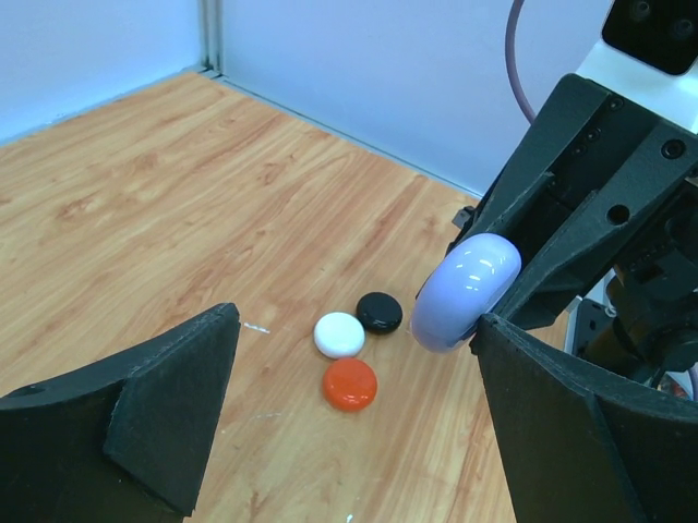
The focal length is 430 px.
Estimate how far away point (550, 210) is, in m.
0.207
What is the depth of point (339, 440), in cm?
35.8
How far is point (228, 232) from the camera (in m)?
0.497
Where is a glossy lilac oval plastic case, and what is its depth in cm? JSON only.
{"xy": [473, 277], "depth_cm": 14.2}
